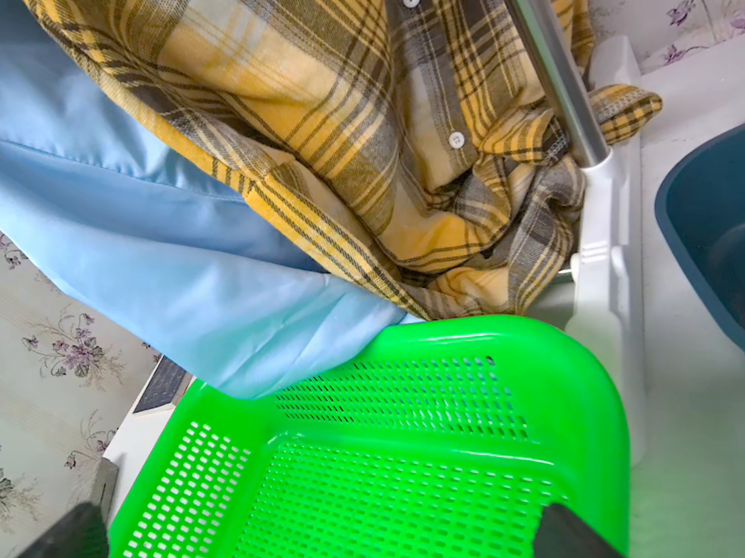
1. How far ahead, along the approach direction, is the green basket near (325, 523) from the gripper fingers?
6 inches.
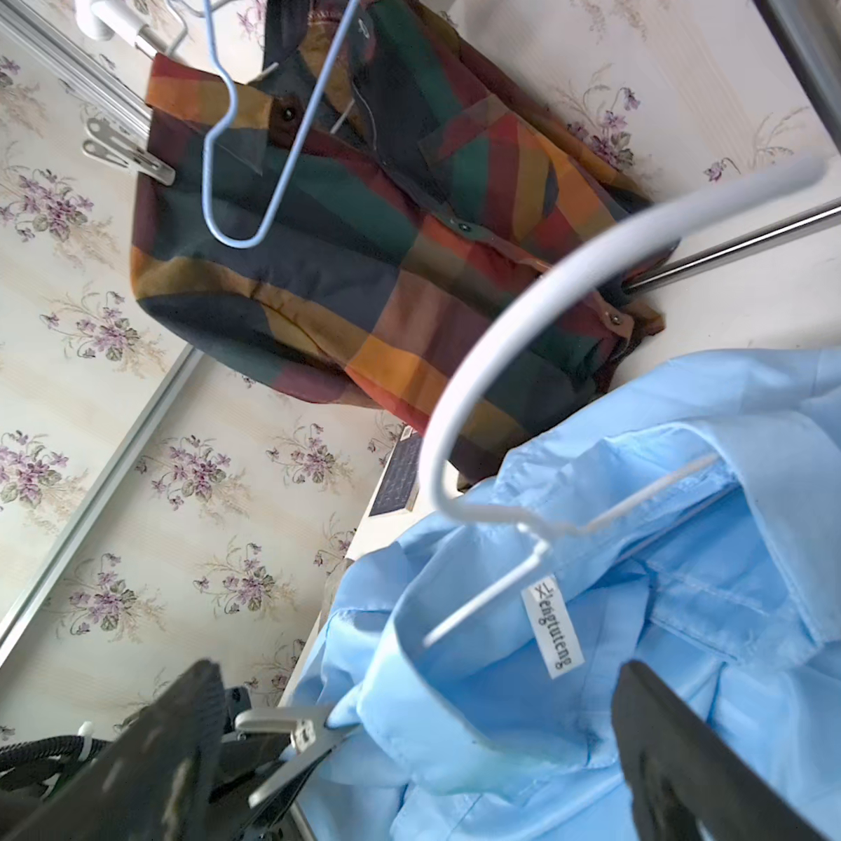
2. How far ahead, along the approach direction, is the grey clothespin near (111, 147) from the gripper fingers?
11 inches.
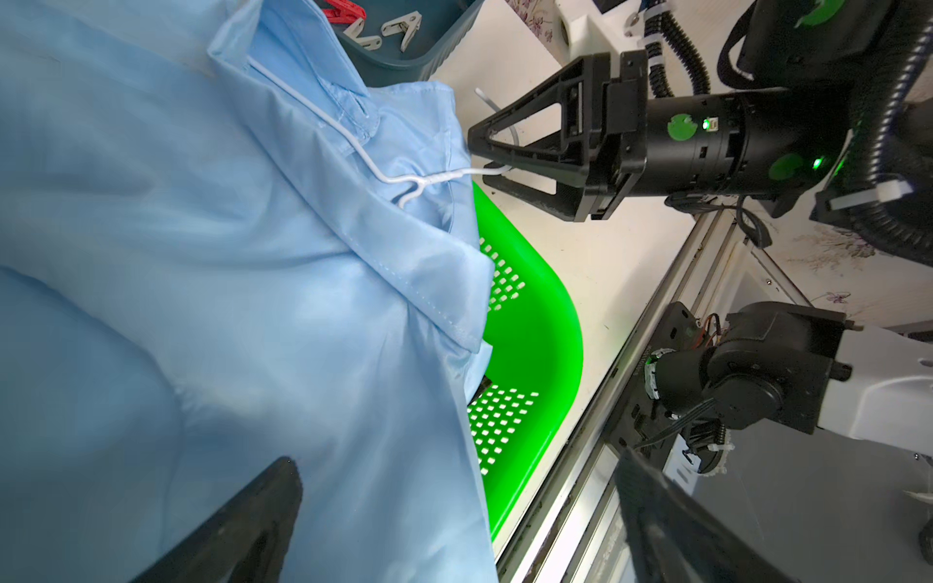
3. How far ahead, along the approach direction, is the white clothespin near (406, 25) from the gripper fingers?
16 inches.
